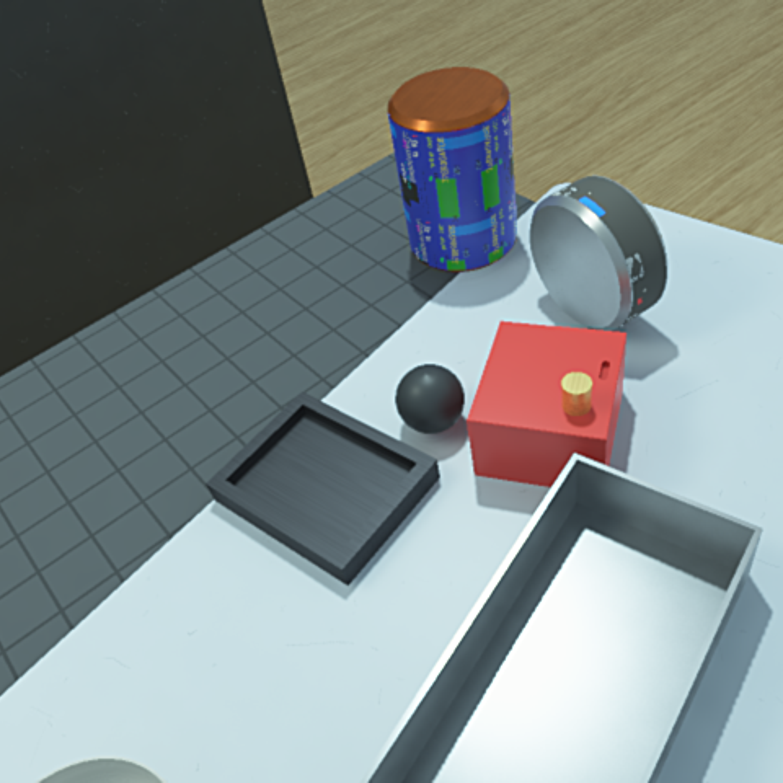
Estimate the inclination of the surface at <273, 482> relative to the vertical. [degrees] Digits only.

90

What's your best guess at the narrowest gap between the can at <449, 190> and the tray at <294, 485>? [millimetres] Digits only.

137

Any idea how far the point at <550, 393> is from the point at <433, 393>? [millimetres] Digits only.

62

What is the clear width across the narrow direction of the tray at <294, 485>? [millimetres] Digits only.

62

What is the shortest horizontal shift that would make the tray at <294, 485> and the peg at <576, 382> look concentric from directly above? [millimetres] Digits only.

133

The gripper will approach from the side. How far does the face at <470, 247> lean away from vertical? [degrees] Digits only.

0

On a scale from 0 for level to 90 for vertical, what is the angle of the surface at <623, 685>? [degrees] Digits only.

0

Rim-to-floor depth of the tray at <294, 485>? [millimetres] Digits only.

8

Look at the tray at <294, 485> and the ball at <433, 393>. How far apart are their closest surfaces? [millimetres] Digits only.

11

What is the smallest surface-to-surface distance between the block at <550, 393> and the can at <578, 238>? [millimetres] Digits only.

26

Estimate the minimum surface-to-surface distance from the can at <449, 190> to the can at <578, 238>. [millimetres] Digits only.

33

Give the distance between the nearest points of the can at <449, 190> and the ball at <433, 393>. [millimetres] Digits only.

109

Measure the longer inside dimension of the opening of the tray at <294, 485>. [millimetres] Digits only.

82

